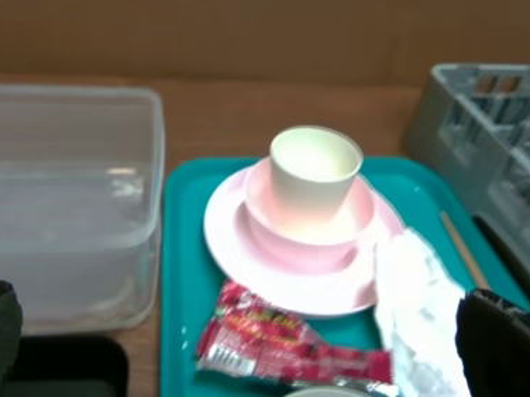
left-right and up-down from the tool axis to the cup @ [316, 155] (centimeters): 6.7 to the right and 11.7 down
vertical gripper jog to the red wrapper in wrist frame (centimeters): 20.4 down
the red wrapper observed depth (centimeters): 33.4
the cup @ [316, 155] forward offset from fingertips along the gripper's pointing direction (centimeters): 29.6
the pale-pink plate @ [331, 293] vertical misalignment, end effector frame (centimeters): 20.7 down
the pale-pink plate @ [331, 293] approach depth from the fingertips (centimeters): 21.8
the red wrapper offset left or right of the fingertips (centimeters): 1.3 to the right
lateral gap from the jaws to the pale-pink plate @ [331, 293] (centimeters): 7.5 to the right
